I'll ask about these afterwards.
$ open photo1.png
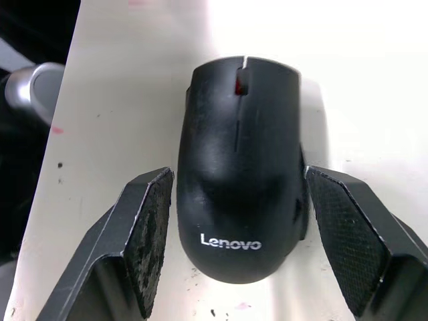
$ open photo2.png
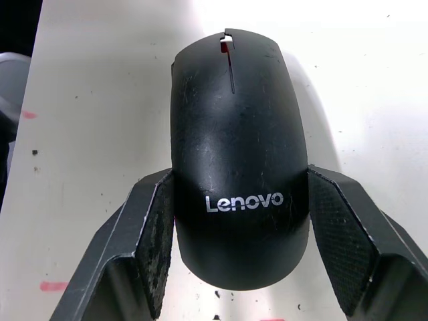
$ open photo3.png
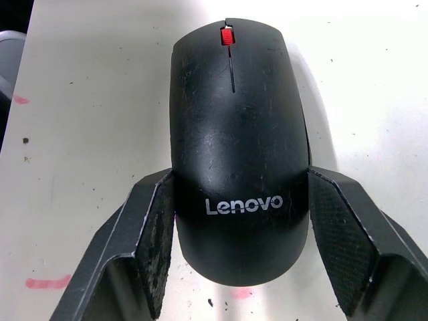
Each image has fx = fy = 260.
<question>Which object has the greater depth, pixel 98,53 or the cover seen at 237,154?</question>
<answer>Pixel 98,53</answer>
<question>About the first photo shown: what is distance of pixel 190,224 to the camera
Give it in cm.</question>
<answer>11.6 cm</answer>
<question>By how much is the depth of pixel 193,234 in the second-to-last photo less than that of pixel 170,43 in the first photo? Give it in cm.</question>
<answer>9.2 cm</answer>
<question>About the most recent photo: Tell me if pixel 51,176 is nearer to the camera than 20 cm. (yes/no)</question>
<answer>Yes</answer>
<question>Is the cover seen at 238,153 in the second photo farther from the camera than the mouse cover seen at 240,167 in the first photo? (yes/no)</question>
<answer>No</answer>
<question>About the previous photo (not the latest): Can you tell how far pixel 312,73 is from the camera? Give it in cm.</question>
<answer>15.5 cm</answer>
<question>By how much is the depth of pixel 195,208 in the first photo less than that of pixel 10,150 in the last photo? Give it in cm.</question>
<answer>2.2 cm</answer>
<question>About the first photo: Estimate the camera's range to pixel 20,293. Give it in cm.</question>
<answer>14.3 cm</answer>
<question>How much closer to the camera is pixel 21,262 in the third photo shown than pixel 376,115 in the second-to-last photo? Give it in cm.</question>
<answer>2.4 cm</answer>
